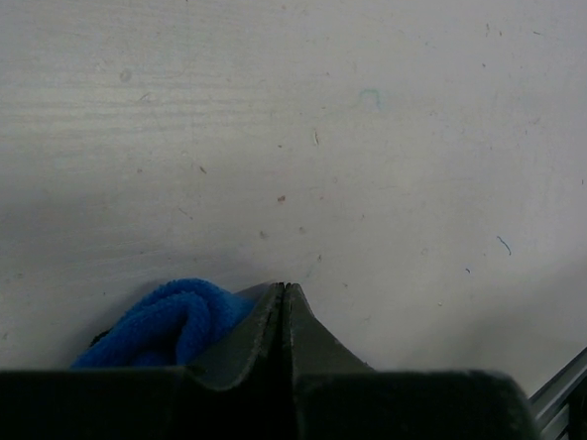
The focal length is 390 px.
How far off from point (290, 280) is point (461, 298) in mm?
127

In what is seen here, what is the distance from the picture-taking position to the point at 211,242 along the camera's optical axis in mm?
136

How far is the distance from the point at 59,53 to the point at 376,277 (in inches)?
5.84

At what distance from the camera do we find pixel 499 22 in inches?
8.94

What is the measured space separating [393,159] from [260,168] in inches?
2.86

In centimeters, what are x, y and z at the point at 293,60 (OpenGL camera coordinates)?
(0.0, 6.1, -14.9)

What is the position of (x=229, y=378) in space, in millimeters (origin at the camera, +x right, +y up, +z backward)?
(-11, -28, -67)

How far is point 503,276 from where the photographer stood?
255 millimetres

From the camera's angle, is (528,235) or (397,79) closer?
(397,79)

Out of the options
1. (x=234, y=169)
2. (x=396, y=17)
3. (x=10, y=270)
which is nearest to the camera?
(x=10, y=270)

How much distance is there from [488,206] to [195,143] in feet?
0.620

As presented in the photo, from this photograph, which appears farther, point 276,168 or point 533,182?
point 533,182

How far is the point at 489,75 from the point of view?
0.740ft

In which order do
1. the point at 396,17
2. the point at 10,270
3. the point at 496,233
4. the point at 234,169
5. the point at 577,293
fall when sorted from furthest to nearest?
the point at 577,293 > the point at 496,233 > the point at 396,17 > the point at 234,169 > the point at 10,270

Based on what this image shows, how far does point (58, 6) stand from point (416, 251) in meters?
0.175

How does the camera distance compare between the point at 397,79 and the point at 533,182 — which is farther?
the point at 533,182

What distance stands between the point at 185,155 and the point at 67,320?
2.39 inches

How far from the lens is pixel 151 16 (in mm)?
119

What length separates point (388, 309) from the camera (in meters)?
0.191

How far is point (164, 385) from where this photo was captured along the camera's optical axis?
0.108ft

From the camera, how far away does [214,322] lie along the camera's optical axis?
0.387ft

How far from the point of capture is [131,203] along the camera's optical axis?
12.0cm

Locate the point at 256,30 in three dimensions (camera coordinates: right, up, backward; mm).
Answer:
(-13, 68, -139)
